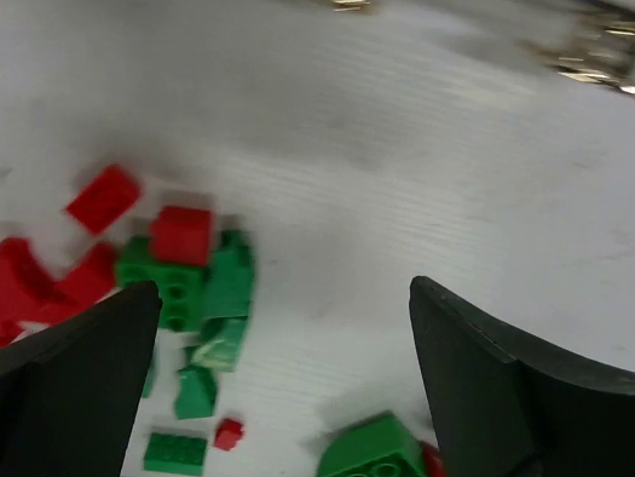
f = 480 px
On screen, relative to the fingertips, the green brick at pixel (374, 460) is lower.
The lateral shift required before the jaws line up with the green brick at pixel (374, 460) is 4.2 cm to the right.
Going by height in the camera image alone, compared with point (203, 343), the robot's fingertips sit higher.
